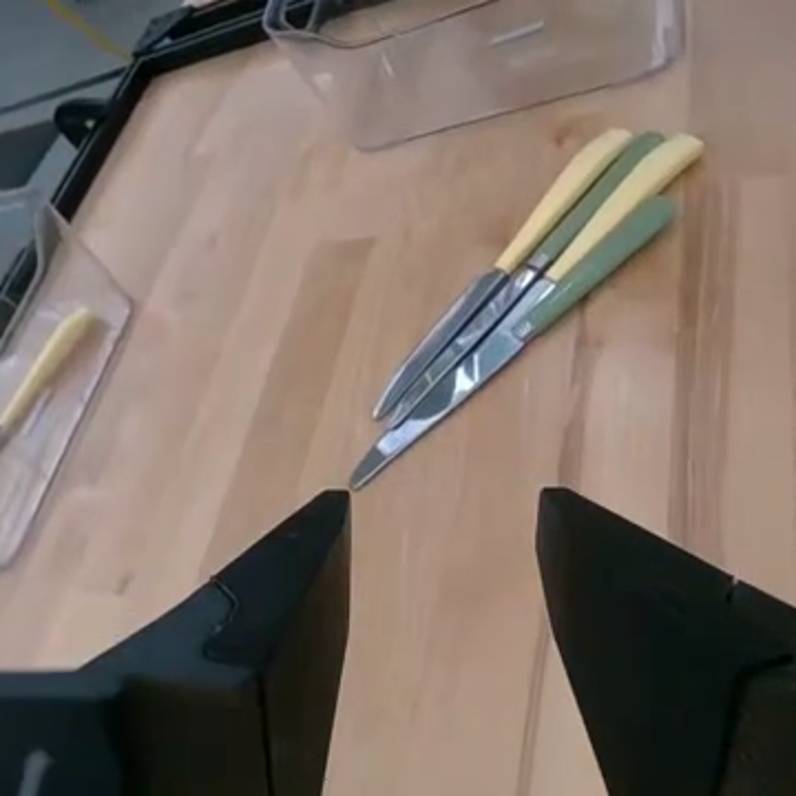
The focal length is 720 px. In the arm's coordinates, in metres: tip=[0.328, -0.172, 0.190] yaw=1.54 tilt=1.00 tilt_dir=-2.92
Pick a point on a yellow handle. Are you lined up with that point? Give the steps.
Yellow handle: pixel (600, 151)
Going straight down, the gripper lands at: (603, 741)
Offset right in the image ~ 0.055 m
Offset up in the image ~ 0.307 m
Image right, in the arm's axes = (cos(yaw), sin(yaw)) = (cos(1.54), sin(1.54)) = (0.031, 1.000)
Image up, in the arm's axes = (-sin(yaw), cos(yaw)) = (-1.000, 0.031)
Move = offset right * image right + offset up * image up = 0.055 * (0.031, 1.000) + 0.307 * (-1.000, 0.031) = (-0.305, 0.065) m
Target = tip + move = (0.328, -0.172) + (-0.305, 0.065) = (0.023, -0.107) m
Distance to move = sqrt((-0.305)**2 + 0.065**2) = 0.312 m
Lined up (within 0.02 m)? 0.312 >= 0.02, so no
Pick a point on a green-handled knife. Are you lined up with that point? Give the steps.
Green-handled knife: pixel (556, 297)
Going straight down, the gripper lands at: (603, 741)
Offset right in the image ~ 0.014 m, ignoring height (the point only appears left of the landing spot because of the viewpoint)
Offset up in the image ~ 0.212 m
Image right, in the arm's axes = (cos(yaw), sin(yaw)) = (cos(1.54), sin(1.54)) = (0.031, 1.000)
Image up, in the arm's axes = (-sin(yaw), cos(yaw)) = (-1.000, 0.031)
Move = offset right * image right + offset up * image up = 0.014 * (0.031, 1.000) + 0.212 * (-1.000, 0.031) = (-0.212, 0.021) m
Target = tip + move = (0.328, -0.172) + (-0.212, 0.021) = (0.116, -0.151) m
Distance to move = sqrt((-0.212)**2 + 0.021**2) = 0.213 m
Lined up (within 0.02 m)? 0.213 >= 0.02, so no
